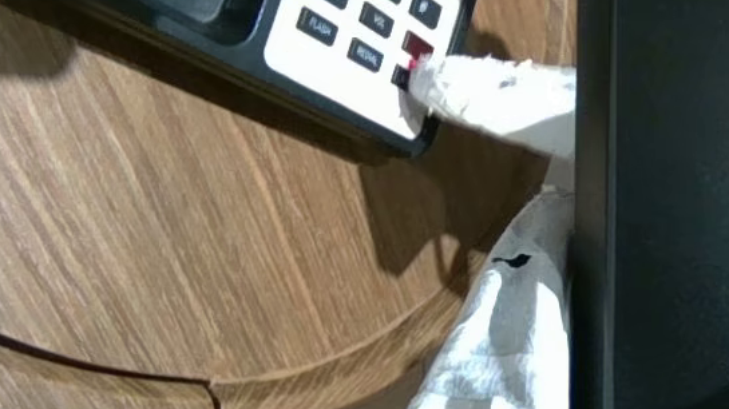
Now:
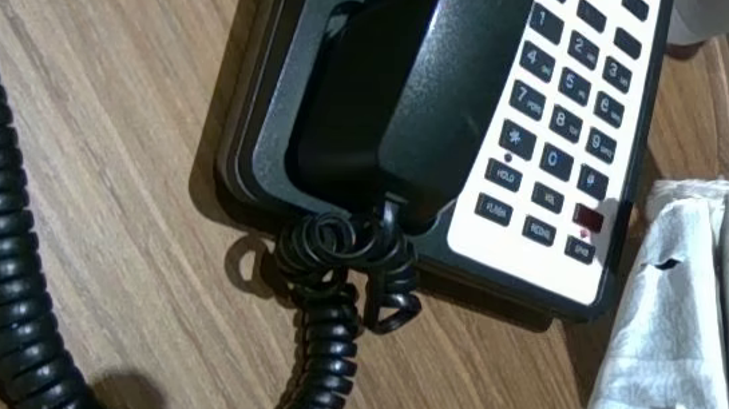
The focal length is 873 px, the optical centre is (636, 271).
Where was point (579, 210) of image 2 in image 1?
[409, 38]
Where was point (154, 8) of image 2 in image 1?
out of view
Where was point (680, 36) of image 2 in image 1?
out of view
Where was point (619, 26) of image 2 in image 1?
out of view
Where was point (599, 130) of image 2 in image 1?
out of view
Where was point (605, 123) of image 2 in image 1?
out of view
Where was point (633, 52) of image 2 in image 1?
out of view
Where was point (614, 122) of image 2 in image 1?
out of view
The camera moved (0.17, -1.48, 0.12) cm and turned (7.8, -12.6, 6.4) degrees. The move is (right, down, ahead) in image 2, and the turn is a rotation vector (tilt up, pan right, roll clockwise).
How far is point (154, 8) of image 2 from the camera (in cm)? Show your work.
Match in image 1: out of view, so can't triangulate
Depth ≈ 25.2 cm
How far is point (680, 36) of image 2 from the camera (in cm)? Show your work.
Match in image 1: out of view, so can't triangulate
Depth ≈ 43.8 cm
